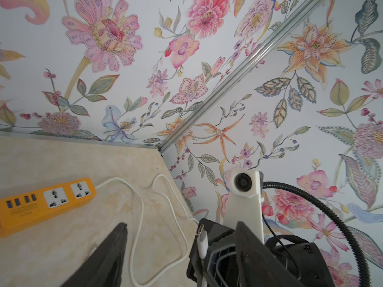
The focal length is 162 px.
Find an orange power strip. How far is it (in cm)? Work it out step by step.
Location: (46, 204)
Edges: (36, 190), (48, 219)
Size in the image = √((48 − 36)² + (219 − 190)²) = 31 px
Physical size ≈ 5.5 cm
Depth = focal length × physical size ÷ size in the image = 162 × 5.5 ÷ 31 = 28.7 cm
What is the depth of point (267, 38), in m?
0.636
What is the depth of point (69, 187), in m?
0.346
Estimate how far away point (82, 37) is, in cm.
31.1
